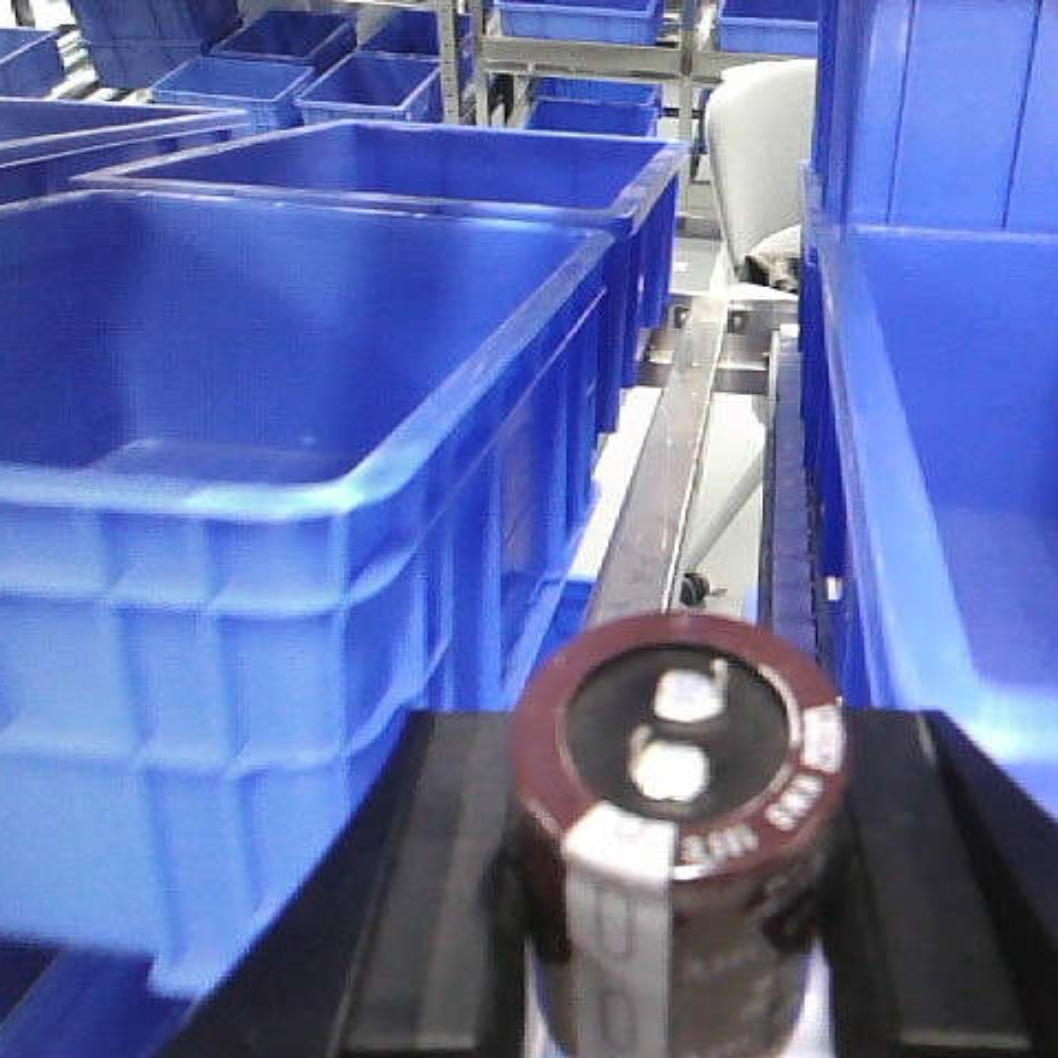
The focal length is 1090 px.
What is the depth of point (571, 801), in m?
0.087
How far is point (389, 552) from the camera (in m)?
0.293
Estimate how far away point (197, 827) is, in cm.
30.2
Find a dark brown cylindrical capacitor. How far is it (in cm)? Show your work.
Pixel: (677, 739)
Endpoints: (523, 835), (832, 835)
Apparent size = 832 - 523 = 309 px
True size ≈ 2.5 cm
Depth = focal length · true size / apparent size = 1090 · 2.5 / 309 = 8.8 cm
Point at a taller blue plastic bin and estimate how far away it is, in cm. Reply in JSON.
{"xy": [525, 166], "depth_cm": 102.1}
